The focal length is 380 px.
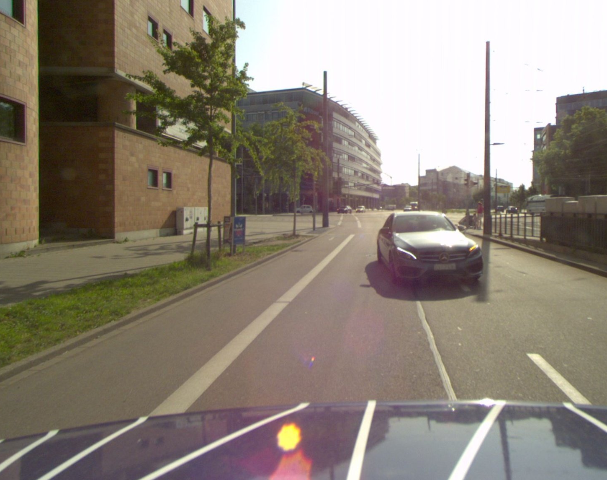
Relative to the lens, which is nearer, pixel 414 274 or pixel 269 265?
pixel 414 274

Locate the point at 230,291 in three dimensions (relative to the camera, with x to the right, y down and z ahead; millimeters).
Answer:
(-1357, 1038, 8393)

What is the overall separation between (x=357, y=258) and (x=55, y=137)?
1224cm

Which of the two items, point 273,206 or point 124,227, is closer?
point 124,227

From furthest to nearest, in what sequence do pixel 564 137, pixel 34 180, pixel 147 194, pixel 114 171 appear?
pixel 564 137
pixel 147 194
pixel 114 171
pixel 34 180

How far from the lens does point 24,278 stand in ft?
31.8

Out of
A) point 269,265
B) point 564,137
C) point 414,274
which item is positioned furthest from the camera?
point 564,137

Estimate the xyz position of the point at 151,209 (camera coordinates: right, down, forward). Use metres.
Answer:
(-6.32, -1.42, 18.19)

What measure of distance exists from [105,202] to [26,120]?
13.4 ft

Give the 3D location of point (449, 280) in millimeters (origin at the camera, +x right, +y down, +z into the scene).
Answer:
(3331, 916, 8125)

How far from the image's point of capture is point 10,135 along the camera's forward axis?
13869 millimetres

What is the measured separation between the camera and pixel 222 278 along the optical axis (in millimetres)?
9492

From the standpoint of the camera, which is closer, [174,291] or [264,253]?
[174,291]

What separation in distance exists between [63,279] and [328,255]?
7264 millimetres

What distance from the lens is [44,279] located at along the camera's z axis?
31.3ft

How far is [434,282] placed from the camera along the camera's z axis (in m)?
8.03

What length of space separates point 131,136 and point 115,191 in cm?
245

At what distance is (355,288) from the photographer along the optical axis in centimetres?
794

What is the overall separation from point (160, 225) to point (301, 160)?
7.24 metres

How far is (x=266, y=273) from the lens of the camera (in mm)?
10401

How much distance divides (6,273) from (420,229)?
9906 mm

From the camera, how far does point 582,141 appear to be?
58.8 metres

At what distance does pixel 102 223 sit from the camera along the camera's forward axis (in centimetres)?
1593
